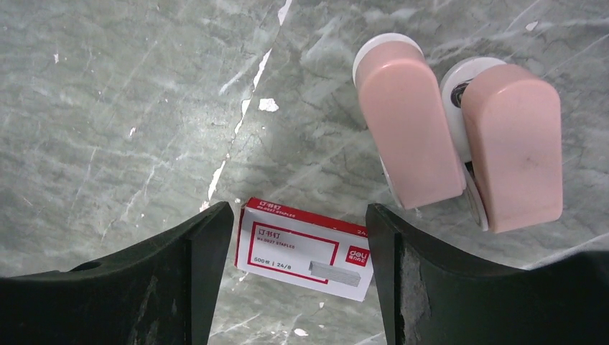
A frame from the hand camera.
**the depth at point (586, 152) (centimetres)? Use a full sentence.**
The distance from the camera to point (586, 152) is 12.6 centimetres.

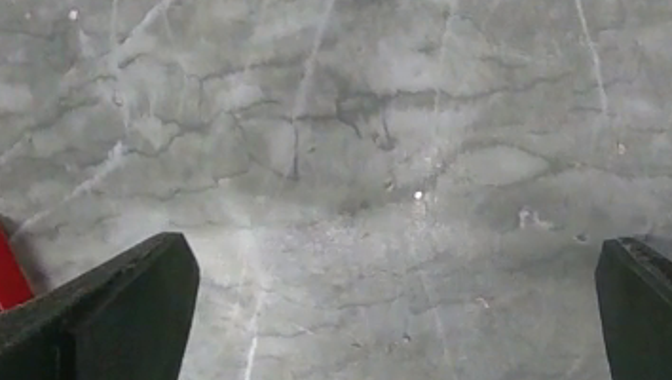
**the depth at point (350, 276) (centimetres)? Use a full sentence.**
The distance from the camera to point (350, 276) is 17.1 centimetres.

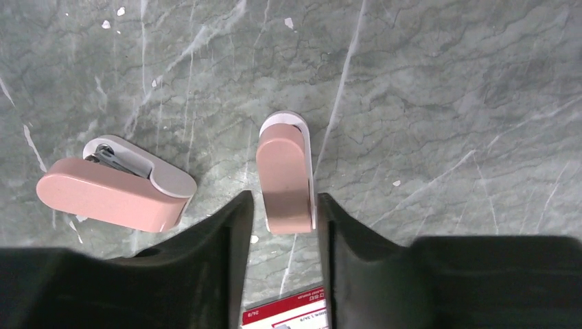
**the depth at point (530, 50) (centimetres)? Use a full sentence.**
The distance from the camera to point (530, 50) is 15.0 centimetres.

